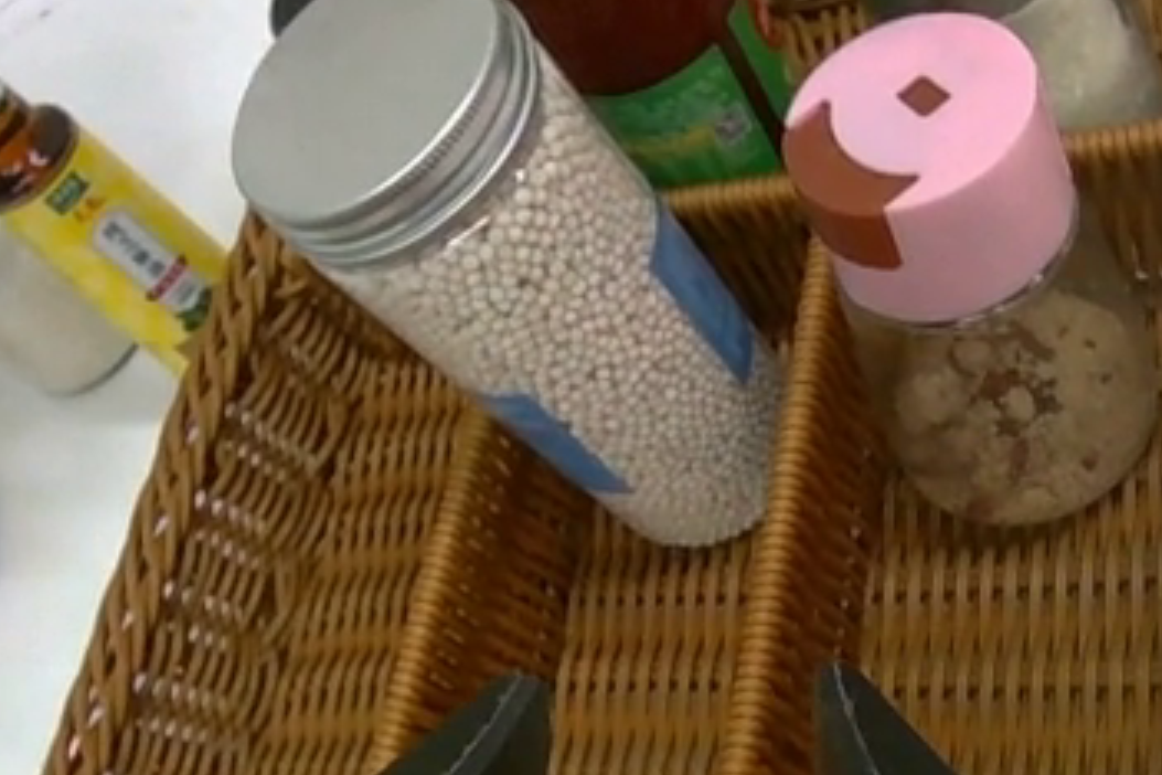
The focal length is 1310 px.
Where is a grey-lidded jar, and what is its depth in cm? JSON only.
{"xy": [418, 150], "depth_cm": 21.4}
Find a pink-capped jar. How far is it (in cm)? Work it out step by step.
Location: (1004, 352)
Edge pixels: (852, 320), (1094, 220)
Size in the image = sqrt((1094 - 852)**2 + (320 - 220)**2) = 262 px
Real size ~ 5.0 cm
Distance from the camera = focal length * real size / size in the image = 1310 * 5.0 / 262 = 25.0 cm
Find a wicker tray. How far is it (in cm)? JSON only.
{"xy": [352, 551], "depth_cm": 39.0}
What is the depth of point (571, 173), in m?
0.24
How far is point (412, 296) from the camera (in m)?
0.24
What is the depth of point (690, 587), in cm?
33.5
